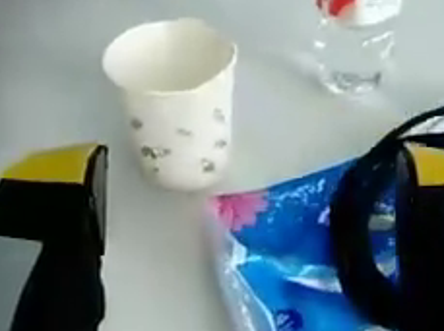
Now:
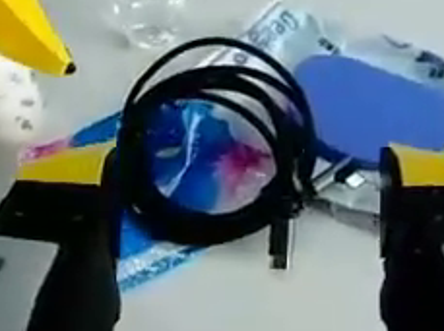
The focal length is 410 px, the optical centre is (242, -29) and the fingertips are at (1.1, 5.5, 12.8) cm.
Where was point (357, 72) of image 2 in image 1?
out of view
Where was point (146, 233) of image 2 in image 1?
[362, 316]
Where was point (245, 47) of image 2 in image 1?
out of view
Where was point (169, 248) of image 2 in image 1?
out of view
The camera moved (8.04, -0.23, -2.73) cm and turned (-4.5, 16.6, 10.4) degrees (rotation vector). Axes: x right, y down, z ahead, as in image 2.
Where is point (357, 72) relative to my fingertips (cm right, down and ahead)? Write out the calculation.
In image 1: out of view, so can't triangulate
Depth ~ 24.6 cm
Right of the camera ~ 7.3 cm
Down from the camera ~ 6.4 cm
Offset = (right, down, depth) - fingertips = (7.3, 6.4, 24.6) - (1.1, 5.5, 12.8) = (6.2, 0.9, 11.8) cm
Is that point where the fingertips would close? no
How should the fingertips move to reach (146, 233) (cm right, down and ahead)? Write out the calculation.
In image 1: (362, 316)
Lens distortion: too large to triangulate
Depth ~ 15.9 cm
Right of the camera ~ -4.5 cm
Down from the camera ~ 12.3 cm
Offset = (right, down, depth) - fingertips = (-4.5, 12.3, 15.9) - (1.1, 5.5, 12.8) = (-5.6, 6.8, 3.1) cm
Is that point where the fingertips would close? no
